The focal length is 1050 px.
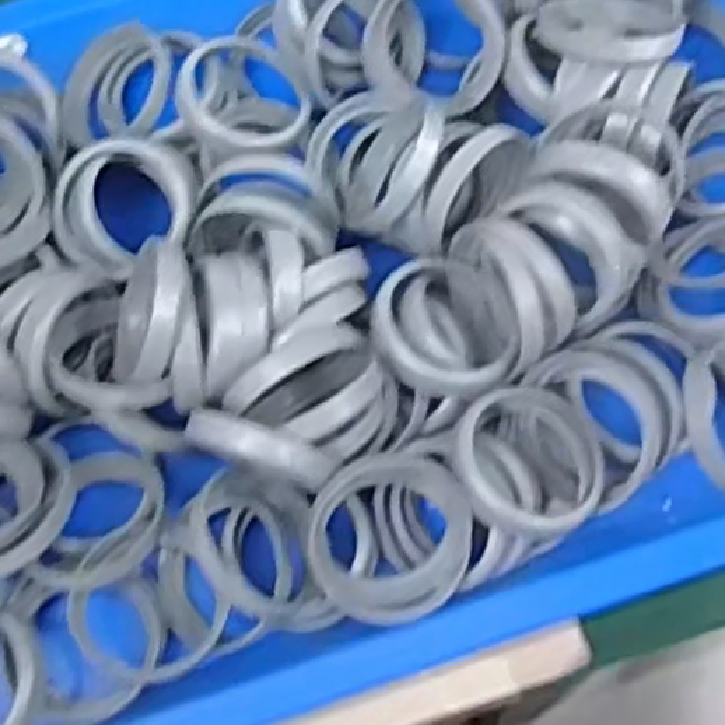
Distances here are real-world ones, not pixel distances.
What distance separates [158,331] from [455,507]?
0.422 feet

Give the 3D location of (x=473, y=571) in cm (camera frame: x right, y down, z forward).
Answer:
(4.0, 7.7, 39.2)

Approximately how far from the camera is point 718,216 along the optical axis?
0.45 meters

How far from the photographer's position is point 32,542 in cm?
39.5

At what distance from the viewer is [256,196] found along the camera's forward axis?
0.42 m

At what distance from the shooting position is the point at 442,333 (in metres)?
0.41

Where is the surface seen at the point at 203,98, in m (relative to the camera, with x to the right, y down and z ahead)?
(-0.069, -0.114, 0.446)

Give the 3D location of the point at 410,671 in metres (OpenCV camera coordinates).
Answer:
(0.018, 0.122, 0.421)

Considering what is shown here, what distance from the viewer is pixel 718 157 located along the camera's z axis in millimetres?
442

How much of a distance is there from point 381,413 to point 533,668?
0.12m

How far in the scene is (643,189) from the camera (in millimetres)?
404

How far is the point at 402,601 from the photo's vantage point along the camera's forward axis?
0.40 m

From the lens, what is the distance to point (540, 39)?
17.39 inches

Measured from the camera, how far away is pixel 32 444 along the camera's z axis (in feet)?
1.39

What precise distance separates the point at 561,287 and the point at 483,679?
0.16 m
